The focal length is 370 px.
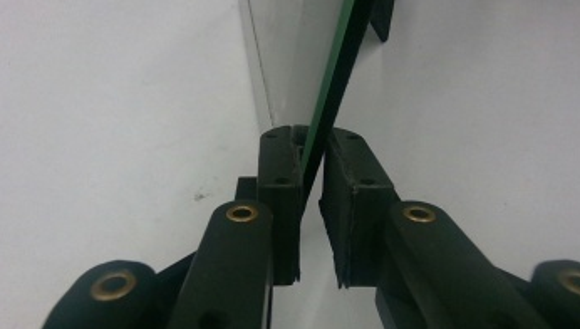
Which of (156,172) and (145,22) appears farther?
(145,22)

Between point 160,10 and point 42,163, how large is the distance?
0.119 m

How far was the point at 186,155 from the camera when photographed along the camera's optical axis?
0.169m

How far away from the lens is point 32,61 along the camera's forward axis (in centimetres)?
21.9

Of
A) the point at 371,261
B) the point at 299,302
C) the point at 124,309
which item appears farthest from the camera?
the point at 299,302

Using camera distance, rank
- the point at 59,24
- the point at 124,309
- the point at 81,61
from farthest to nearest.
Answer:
the point at 59,24 > the point at 81,61 > the point at 124,309

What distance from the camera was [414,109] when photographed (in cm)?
16.8

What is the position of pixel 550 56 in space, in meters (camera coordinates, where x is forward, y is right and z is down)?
(0.176, 0.125, -0.052)

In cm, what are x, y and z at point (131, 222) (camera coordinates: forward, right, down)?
(15.3, -6.7, 2.5)

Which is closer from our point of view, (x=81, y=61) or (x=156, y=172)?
(x=156, y=172)

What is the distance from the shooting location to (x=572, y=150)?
0.487 ft

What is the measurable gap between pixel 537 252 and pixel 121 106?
19.7cm

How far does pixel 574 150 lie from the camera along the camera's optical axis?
14.8 centimetres

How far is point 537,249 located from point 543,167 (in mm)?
36

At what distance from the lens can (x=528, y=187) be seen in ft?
0.466

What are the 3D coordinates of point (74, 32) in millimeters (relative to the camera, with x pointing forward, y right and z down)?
(230, -137, -84)

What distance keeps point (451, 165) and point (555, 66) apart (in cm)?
7.7

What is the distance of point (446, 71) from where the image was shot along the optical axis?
0.585 ft

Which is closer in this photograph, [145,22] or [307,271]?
[307,271]

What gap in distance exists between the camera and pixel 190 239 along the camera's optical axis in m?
0.146

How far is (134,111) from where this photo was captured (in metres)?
0.188

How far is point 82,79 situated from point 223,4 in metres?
0.095

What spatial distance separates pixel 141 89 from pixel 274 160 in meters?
0.134
